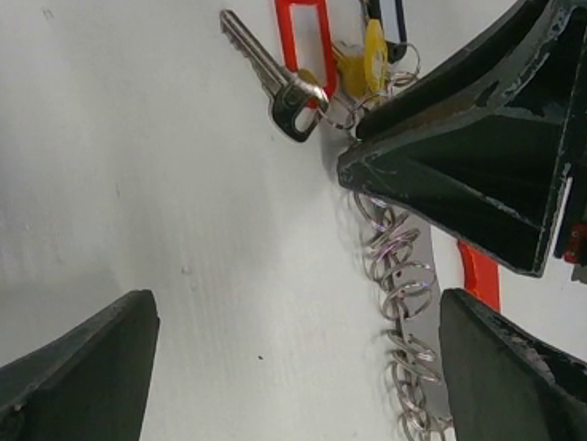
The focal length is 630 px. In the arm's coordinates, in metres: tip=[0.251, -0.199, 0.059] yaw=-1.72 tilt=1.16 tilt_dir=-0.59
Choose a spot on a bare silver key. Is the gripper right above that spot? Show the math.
Bare silver key: at (289, 91)
Spot straight below the gripper: (173, 300)
Error right in the image ≈ 0.044 m
Error up in the image ≈ 0.072 m
Image right, in the arm's axes = (cos(yaw), sin(yaw)) = (cos(-1.72), sin(-1.72)) = (-0.149, -0.989)
Image up, in the arm's axes = (-sin(yaw), cos(yaw)) = (0.989, -0.149)
Move = error right × image right + error up × image up = 0.044 × (-0.149, -0.989) + 0.072 × (0.989, -0.149) = (0.065, -0.054) m
Target = tip + move = (0.251, -0.199) + (0.065, -0.054) = (0.316, -0.253) m
Distance to move = √(0.065² + (-0.054)²) = 0.085 m
Lined up (within 0.02 m)? 0.085 ≥ 0.02, so no
